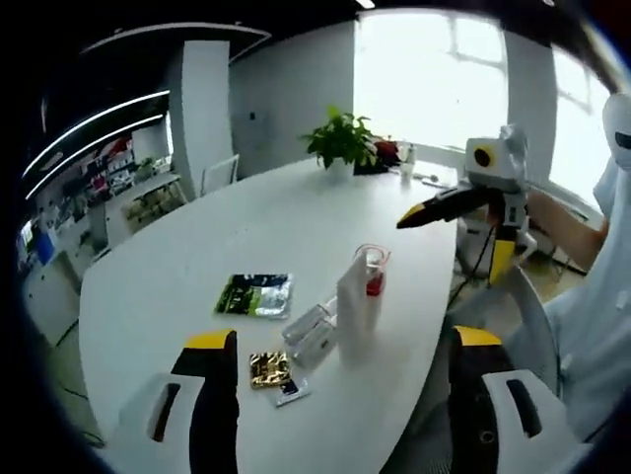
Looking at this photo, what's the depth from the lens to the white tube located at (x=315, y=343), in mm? 285
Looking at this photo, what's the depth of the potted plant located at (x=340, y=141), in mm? 892
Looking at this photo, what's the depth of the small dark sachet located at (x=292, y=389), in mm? 239
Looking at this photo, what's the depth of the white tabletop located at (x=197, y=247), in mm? 540
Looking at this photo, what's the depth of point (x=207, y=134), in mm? 1911
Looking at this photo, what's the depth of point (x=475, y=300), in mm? 294
